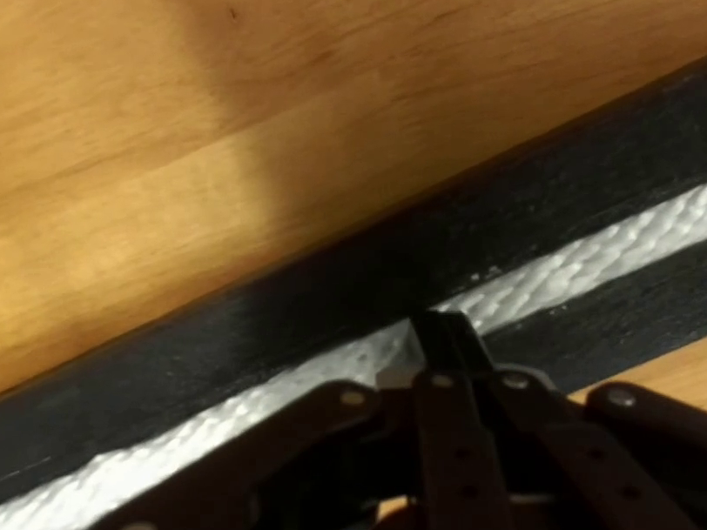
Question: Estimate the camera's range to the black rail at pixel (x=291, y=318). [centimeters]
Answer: About 17.0 cm from the camera.

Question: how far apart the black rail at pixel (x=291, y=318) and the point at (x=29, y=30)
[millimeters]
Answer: They're about 126 mm apart.

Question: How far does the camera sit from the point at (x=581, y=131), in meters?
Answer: 0.163 m or so.

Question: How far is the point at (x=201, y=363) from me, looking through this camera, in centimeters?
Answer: About 17.2 cm.

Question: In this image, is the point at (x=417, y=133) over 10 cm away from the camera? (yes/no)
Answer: yes

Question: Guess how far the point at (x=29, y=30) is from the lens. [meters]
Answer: Its depth is about 0.200 m.

